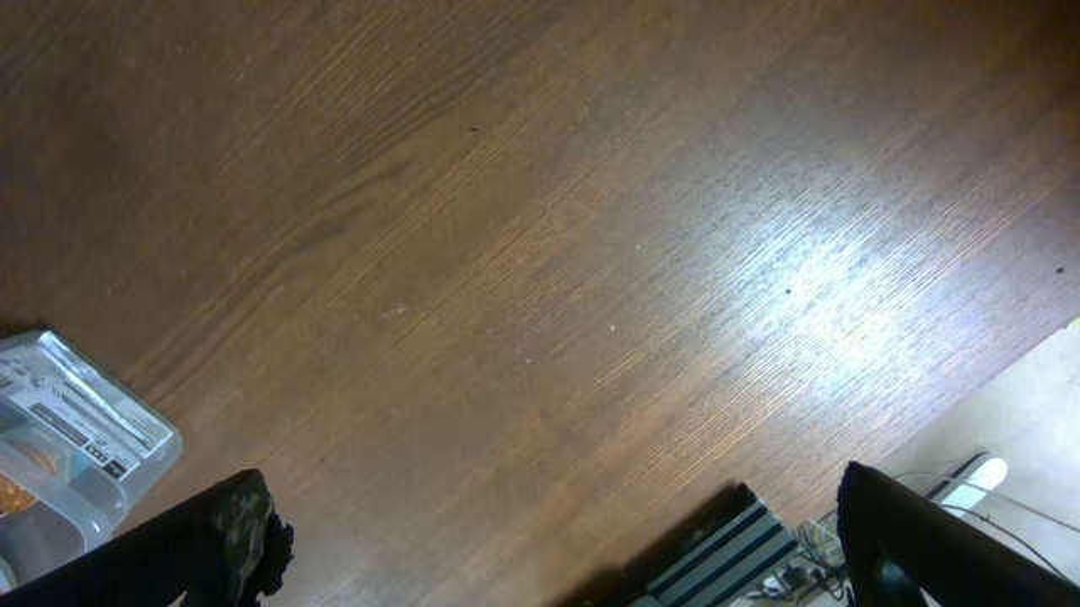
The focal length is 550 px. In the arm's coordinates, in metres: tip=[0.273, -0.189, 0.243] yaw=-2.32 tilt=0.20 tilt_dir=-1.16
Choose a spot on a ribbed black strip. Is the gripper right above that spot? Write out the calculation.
Ribbed black strip: pixel (751, 520)
Where the gripper would land: (504, 258)
Gap right in the image ~ 0.175 m
Gap up in the image ~ -0.191 m
Image right, in the arm's axes = (cos(yaw), sin(yaw)) = (cos(-2.32), sin(-2.32)) = (-0.681, -0.732)
Image up, in the arm's axes = (-sin(yaw), cos(yaw)) = (0.732, -0.681)
Move = gap right * image right + gap up * image up = 0.175 * (-0.681, -0.732) + (-0.191) * (0.732, -0.681) = (-0.259, 0.002) m
Goal = tip + move = (0.273, -0.189) + (-0.259, 0.002) = (0.014, -0.187) m
Distance to move = sqrt((-0.259)**2 + 0.002**2) = 0.259 m
Lined up (within 0.02 m)? 0.259 >= 0.02, so no
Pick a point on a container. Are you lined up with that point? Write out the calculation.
Container: pixel (91, 445)
Where the gripper would land: (504, 258)
Gap right in the image ~ -0.225 m
Gap up in the image ~ -0.090 m
Image right, in the arm's axes = (cos(yaw), sin(yaw)) = (cos(-2.32), sin(-2.32)) = (-0.681, -0.732)
Image up, in the arm's axes = (-sin(yaw), cos(yaw)) = (0.732, -0.681)
Move = gap right * image right + gap up * image up = -0.225 * (-0.681, -0.732) + (-0.090) * (0.732, -0.681) = (0.087, 0.226) m
Goal = tip + move = (0.273, -0.189) + (0.087, 0.226) = (0.360, 0.037) m
Distance to move = sqrt(0.087**2 + 0.226**2) = 0.242 m
Lined up (within 0.02 m)? 0.242 >= 0.02, so no
